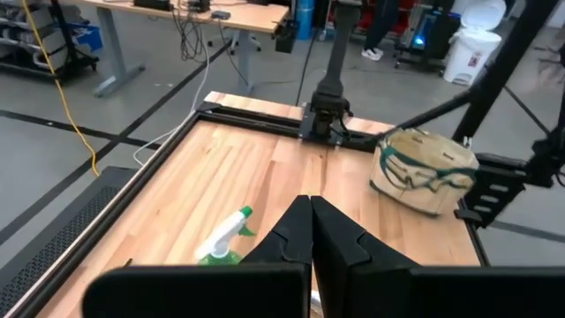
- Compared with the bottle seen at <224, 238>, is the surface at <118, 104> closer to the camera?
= no
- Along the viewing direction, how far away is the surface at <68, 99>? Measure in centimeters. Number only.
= 242
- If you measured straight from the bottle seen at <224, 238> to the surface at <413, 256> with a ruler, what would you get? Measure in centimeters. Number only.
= 39
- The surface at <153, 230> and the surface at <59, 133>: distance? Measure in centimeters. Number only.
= 208
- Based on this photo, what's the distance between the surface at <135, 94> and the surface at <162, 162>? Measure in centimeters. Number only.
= 227
